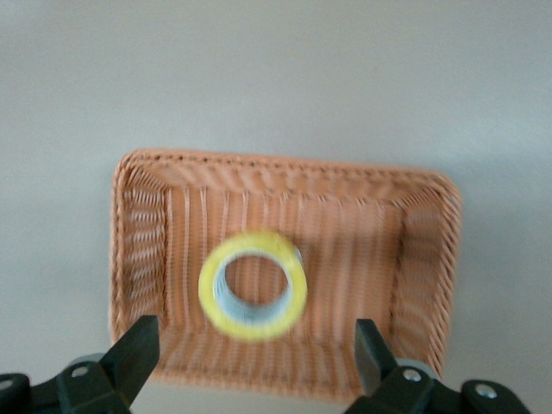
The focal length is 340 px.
Input: side-to-side offset of the basket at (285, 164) from fingertips
(Unit: millimetres) Roughly is fine.
Output: right: 16
Input: How big is the sideways gap from the hand to the tape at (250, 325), and which way? (Unit: millimetres) Roughly is fine.
Output: left: 20
Input: I need the approach-axis distance from the fingertips to the tape. (Unit: millimetres) Roughly is fine. Number only.
Output: 184
Input: How far in the gripper's pointing direction does the basket lie beyond the fingertips? (Unit: millimetres) Roughly is fine. Number only.
Output: 171
